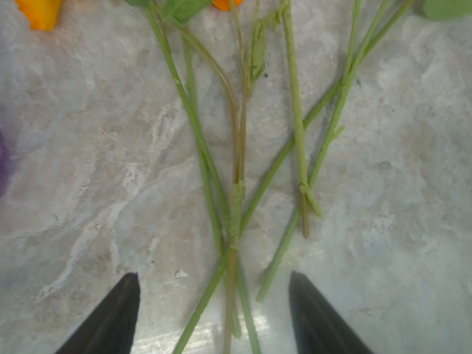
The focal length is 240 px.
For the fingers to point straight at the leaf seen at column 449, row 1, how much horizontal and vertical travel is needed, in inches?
8.1in right, 3.9in up
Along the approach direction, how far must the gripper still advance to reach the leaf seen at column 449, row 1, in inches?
6.9in
